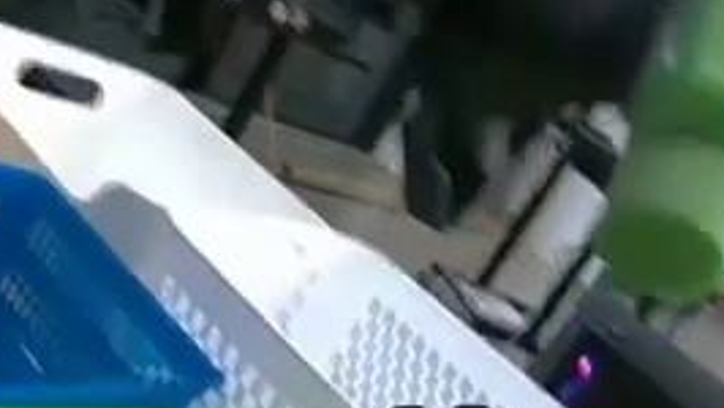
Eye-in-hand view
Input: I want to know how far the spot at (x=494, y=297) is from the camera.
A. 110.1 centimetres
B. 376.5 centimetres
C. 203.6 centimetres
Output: B
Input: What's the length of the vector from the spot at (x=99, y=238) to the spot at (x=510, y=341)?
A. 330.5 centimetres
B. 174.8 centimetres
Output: A
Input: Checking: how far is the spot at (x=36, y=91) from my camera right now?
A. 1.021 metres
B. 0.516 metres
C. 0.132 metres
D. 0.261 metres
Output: B
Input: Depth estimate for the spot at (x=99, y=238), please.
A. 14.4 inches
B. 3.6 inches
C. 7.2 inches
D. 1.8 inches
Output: A
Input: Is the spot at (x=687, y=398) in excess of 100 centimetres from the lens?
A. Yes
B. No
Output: A
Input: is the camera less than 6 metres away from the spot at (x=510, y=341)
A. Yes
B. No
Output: A
